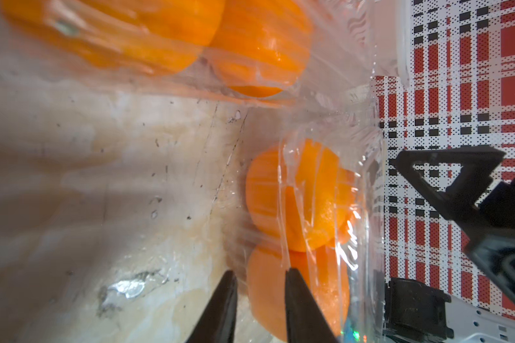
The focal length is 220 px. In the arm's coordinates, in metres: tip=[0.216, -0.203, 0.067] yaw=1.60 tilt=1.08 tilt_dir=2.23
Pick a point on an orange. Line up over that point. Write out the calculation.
Orange: pixel (257, 54)
Spot straight below the gripper: (179, 256)
Gap right in the picture ≈ 0.009 m
Gap up in the picture ≈ 0.103 m
Picture right, in the arm's axes = (cos(yaw), sin(yaw)) = (cos(1.60), sin(1.60)) = (-0.029, 1.000)
Picture up, in the arm's axes = (-sin(yaw), cos(yaw)) = (-1.000, -0.029)
Move = gap right · picture right + gap up · picture up = 0.009 · (-0.029, 1.000) + 0.103 · (-1.000, -0.029) = (-0.103, 0.006) m
Target = tip + move = (0.216, -0.203) + (-0.103, 0.006) = (0.113, -0.197) m
Distance to move = √((-0.103)² + 0.006²) = 0.103 m
Lined up before moving (within 0.02 m)? 0.103 ≥ 0.02, so no
